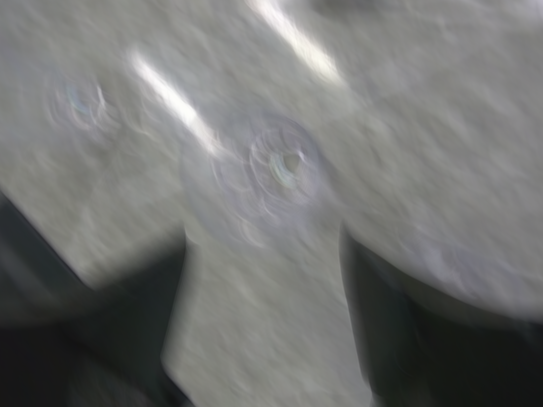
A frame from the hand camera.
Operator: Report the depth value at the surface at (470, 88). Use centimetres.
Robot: 23.6
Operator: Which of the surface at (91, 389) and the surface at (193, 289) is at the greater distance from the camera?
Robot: surface at (193, 289)
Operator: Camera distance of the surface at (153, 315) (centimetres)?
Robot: 10.4
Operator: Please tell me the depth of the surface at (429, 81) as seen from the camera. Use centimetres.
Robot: 24.2
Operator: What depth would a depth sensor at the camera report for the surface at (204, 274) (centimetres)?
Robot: 30.9
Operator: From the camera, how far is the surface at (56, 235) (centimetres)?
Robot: 34.1
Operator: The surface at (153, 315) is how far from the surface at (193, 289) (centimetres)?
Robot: 21.9
